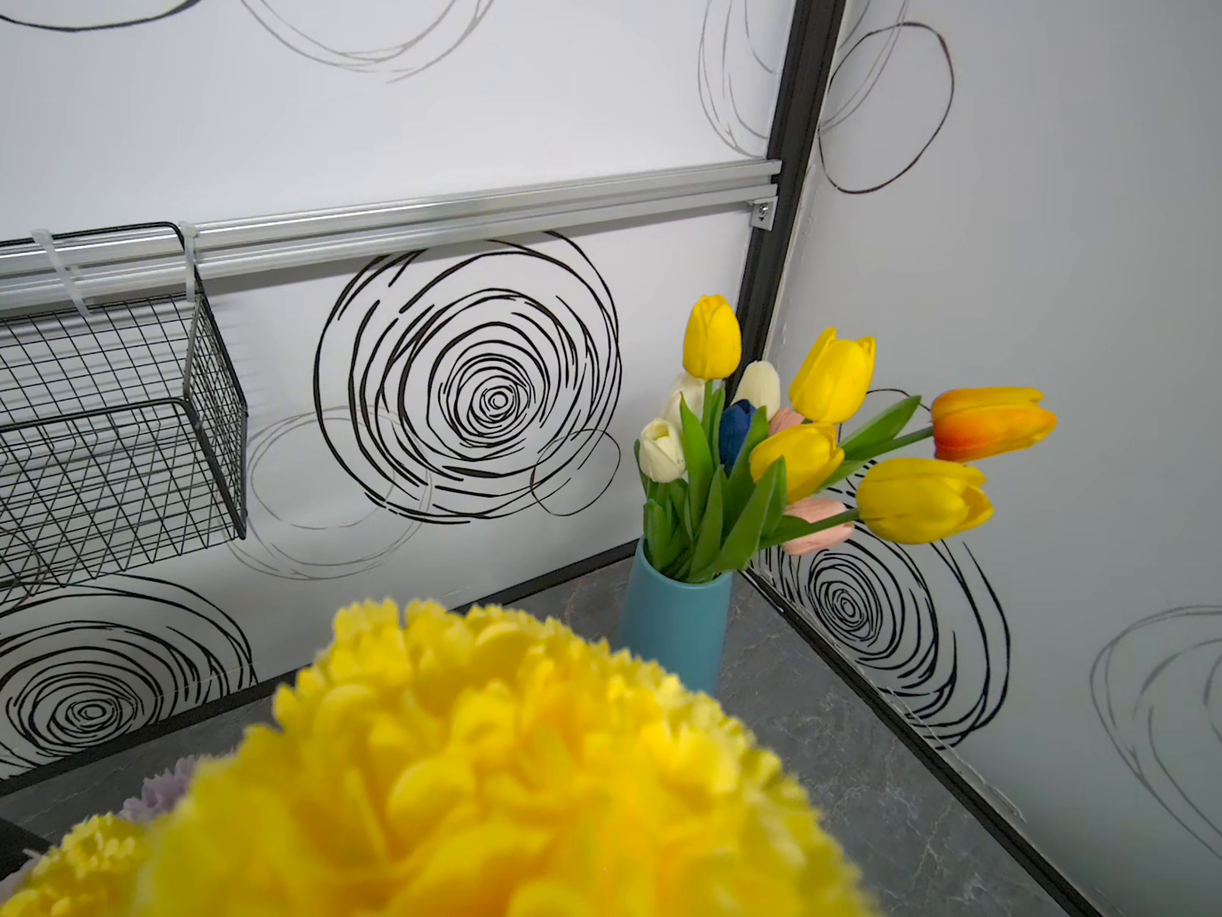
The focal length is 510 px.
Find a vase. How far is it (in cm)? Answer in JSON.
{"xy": [672, 625], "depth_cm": 38.2}
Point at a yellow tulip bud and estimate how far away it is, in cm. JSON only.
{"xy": [922, 501], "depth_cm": 19.5}
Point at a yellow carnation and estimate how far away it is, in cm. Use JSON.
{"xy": [92, 854], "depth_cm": 12.2}
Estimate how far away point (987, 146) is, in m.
0.378
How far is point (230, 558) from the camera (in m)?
0.508
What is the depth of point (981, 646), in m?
0.465
